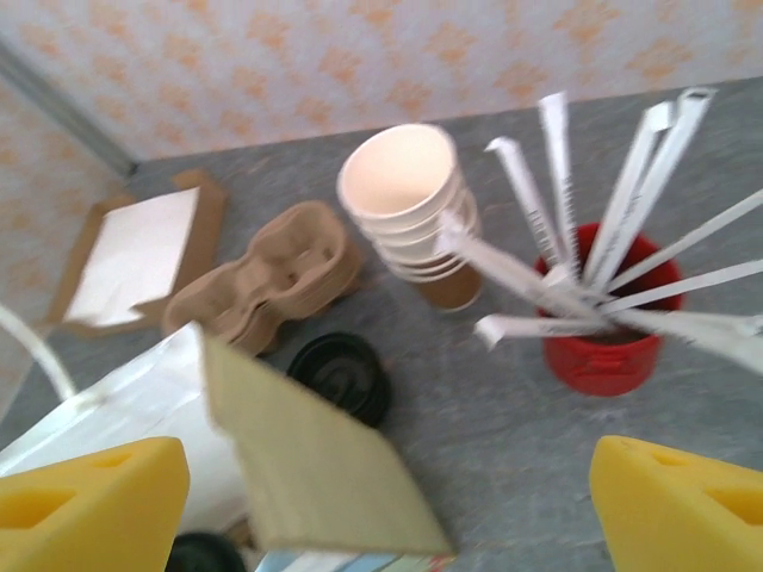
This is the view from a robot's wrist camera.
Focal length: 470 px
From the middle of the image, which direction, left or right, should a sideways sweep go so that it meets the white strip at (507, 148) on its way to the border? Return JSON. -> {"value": "right"}
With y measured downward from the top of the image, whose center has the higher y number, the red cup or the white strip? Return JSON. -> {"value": "the red cup"}
